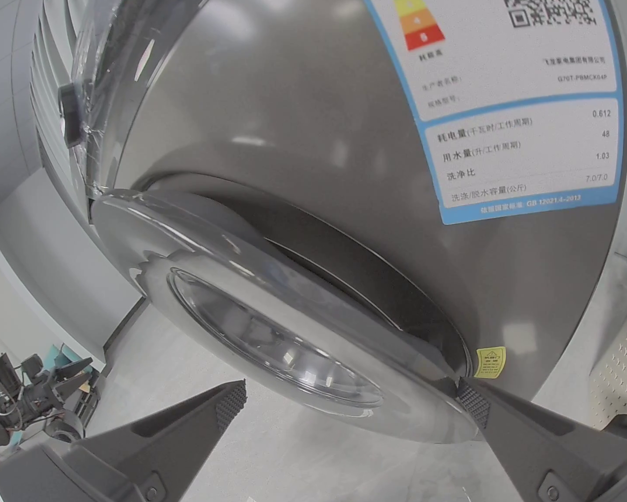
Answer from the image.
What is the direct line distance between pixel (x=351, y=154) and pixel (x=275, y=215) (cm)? Around 4.9 cm.
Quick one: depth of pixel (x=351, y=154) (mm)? Its depth is about 72 mm.
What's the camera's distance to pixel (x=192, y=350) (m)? About 1.302 m from the camera.
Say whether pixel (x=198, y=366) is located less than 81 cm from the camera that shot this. no
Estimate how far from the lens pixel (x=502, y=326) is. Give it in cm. The depth is 8.8 cm.
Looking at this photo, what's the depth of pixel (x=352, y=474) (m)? Estimated at 0.413 m.
